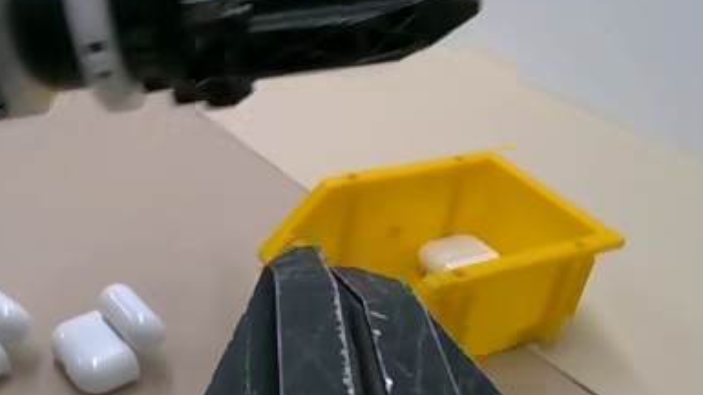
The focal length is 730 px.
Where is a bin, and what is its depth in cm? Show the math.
Location: (369, 220)
Edges: (324, 182), (579, 297)
Apparent span = sqrt((579 - 324)^2 + (297 - 182)^2) = 280 px
Physical span ≈ 16.1 cm
Distance from the camera = focal length * physical span / apparent span = 730 * 16.1 / 280 = 42.0 cm
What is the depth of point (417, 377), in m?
0.068
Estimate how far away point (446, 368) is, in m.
0.070
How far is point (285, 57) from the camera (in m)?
0.221
